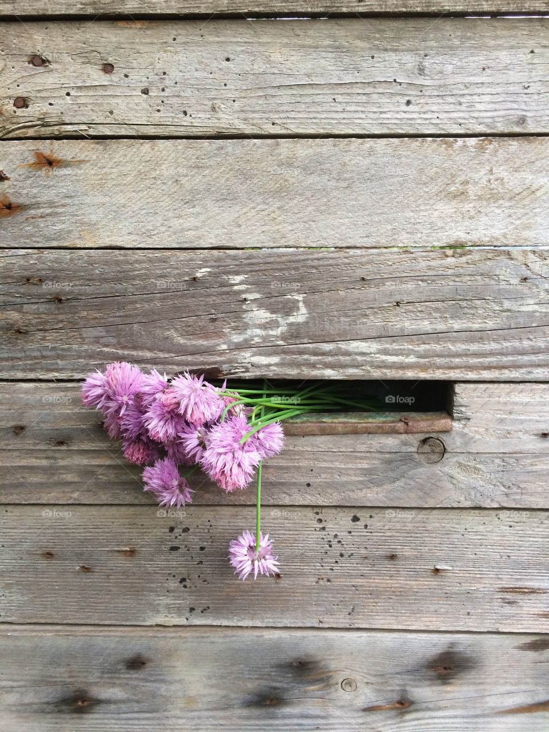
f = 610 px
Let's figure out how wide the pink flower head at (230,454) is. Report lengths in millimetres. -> 36 mm.
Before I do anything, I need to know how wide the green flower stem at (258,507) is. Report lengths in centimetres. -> 0.3 cm.
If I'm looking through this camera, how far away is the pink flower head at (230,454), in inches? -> 15.1 in.
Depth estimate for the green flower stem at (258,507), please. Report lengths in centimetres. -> 40.2 cm.
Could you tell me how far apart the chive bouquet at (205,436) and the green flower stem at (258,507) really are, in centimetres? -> 5.9 cm.
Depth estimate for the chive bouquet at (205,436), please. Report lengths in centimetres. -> 39.2 cm.
